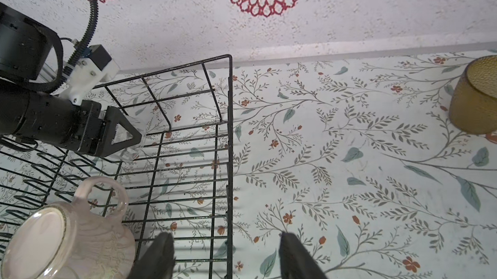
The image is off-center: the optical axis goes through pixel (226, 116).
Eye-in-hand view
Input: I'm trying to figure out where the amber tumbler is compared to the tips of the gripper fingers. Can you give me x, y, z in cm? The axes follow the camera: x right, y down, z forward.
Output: 32.8, -9.0, 18.4
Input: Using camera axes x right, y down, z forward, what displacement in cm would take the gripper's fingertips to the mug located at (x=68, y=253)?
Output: -15.6, 7.8, 13.2
